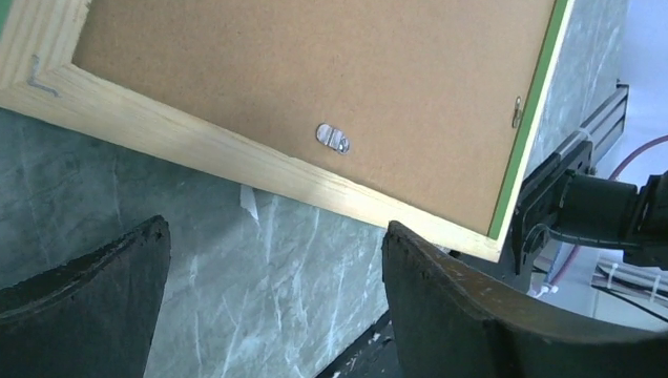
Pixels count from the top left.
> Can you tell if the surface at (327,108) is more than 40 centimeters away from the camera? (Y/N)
N.
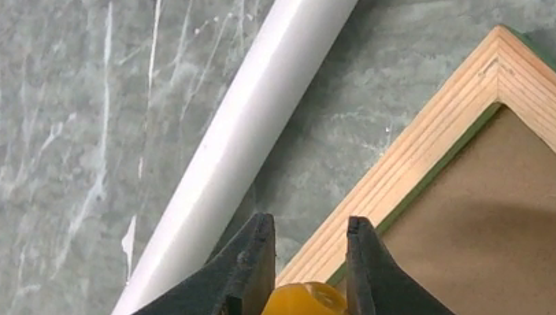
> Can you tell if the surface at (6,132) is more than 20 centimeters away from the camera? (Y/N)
Y.
